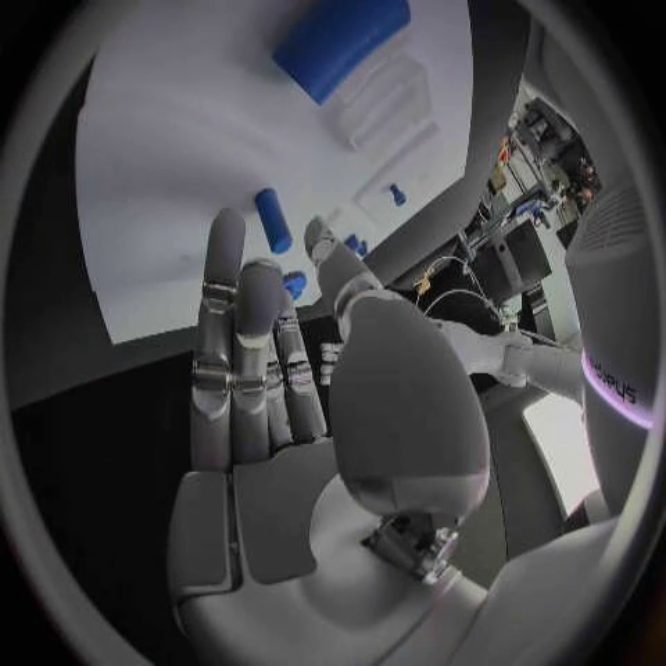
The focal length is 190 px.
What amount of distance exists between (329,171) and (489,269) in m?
1.36

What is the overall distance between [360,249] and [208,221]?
19.3cm

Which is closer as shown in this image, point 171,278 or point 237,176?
point 237,176

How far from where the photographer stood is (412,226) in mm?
344

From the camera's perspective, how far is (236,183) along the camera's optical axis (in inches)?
4.21

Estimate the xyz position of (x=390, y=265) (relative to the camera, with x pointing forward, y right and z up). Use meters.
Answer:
(0.524, 0.188, 0.157)

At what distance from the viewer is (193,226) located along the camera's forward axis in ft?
0.37

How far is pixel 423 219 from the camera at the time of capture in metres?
0.34

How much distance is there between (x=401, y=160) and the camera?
15.4cm

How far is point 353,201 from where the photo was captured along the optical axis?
0.19 m

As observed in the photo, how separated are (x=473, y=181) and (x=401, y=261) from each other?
0.30 meters

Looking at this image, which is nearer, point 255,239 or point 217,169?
point 217,169

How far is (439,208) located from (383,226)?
0.540ft

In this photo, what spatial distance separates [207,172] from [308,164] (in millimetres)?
76

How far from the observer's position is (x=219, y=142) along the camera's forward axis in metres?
0.08

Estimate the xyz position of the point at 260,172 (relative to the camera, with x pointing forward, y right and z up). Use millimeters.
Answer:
(110, -48, 91)

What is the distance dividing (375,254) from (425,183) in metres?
0.18

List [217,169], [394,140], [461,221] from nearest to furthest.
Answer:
[217,169], [394,140], [461,221]

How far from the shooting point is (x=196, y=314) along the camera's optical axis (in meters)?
0.21

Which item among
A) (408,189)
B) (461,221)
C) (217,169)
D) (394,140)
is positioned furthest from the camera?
(461,221)

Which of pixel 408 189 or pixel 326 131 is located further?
pixel 408 189

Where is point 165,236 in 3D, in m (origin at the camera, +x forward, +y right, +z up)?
(0.101, -0.119, 0.056)

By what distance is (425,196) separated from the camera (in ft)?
0.79
